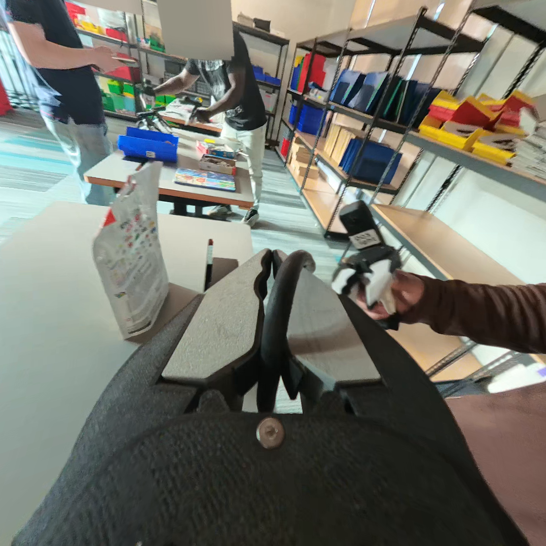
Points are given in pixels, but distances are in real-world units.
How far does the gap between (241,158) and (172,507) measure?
1893 millimetres

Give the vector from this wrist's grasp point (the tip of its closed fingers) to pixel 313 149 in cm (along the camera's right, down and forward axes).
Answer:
(54.9, -165.4, 294.9)

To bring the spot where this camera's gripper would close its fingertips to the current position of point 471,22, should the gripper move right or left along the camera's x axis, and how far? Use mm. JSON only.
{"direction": "right", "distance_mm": 1552}

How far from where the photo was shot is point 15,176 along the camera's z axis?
2199mm

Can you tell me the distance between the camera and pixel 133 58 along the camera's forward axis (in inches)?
161.67

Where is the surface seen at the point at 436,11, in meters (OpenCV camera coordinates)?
(1.519, -2.423, 2.123)

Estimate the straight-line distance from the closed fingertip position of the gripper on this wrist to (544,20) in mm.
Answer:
2155

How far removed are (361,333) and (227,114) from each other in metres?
2.24

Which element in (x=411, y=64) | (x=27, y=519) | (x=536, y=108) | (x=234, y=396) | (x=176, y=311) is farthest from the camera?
(x=411, y=64)

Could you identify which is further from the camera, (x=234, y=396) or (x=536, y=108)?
(x=536, y=108)

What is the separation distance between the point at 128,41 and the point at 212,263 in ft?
17.25

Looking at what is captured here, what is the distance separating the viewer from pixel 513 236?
4.797ft

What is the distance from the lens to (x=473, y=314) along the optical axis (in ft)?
1.25

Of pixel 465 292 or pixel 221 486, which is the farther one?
pixel 465 292

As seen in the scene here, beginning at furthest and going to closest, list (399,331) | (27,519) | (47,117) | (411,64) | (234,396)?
1. (411,64)
2. (399,331)
3. (47,117)
4. (27,519)
5. (234,396)

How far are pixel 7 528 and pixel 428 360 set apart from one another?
71.58 inches

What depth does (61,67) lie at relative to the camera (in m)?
1.00

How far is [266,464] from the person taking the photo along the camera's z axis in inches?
1.78

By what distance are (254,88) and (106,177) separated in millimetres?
1334

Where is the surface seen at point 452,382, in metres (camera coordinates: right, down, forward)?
(1.123, 0.684, 1.437)

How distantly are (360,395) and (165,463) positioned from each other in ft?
0.15

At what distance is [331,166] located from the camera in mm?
2562

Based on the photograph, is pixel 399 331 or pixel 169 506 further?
pixel 399 331

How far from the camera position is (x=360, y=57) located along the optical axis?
3.30 meters

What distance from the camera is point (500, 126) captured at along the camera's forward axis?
4.273 ft

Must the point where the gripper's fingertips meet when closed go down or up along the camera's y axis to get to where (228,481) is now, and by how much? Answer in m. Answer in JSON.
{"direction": "down", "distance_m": 0.054}

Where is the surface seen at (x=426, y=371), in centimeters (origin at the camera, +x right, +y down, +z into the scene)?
(87.6, 56.2, 130.8)
